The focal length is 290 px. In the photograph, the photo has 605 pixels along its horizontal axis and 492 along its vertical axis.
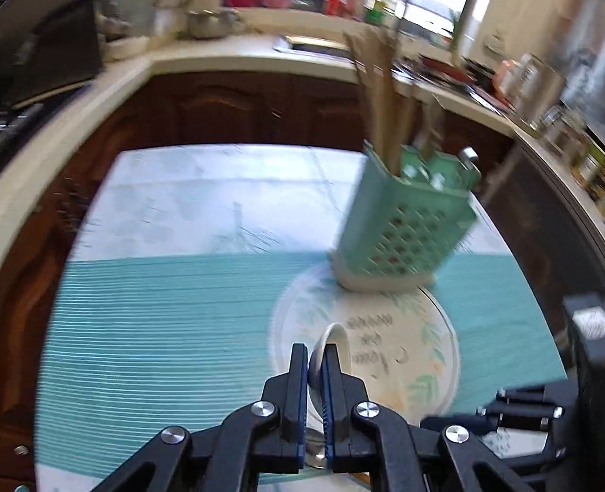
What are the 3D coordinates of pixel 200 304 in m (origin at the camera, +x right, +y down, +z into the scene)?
(-0.092, 0.051, 0.245)

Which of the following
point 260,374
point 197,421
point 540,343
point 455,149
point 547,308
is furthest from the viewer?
point 455,149

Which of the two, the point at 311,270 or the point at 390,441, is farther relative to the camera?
the point at 311,270

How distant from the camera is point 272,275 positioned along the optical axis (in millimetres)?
279

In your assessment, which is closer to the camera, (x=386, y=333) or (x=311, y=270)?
(x=386, y=333)

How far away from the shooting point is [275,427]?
67 mm

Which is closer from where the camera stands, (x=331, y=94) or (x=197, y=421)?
(x=197, y=421)

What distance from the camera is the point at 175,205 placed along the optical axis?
0.322 meters

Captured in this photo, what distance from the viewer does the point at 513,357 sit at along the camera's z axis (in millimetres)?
255

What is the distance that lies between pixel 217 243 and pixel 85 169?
11.50 inches

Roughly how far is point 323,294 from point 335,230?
0.091 metres

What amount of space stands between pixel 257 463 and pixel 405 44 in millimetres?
1297

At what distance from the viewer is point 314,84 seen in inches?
23.50

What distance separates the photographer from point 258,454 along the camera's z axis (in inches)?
2.23

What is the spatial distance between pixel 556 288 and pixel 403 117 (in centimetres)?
69.4

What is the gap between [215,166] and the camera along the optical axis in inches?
15.15

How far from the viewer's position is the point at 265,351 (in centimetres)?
22.6

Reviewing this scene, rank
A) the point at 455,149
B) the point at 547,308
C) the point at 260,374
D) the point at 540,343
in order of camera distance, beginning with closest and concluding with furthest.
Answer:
the point at 260,374, the point at 540,343, the point at 547,308, the point at 455,149

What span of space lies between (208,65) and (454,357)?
2.260ft

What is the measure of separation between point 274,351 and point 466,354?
0.199 metres

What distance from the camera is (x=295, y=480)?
15.9 centimetres

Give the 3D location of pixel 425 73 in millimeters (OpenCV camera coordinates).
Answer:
(377, -558, 737)

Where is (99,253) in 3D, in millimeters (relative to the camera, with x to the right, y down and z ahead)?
(-222, 1, 259)
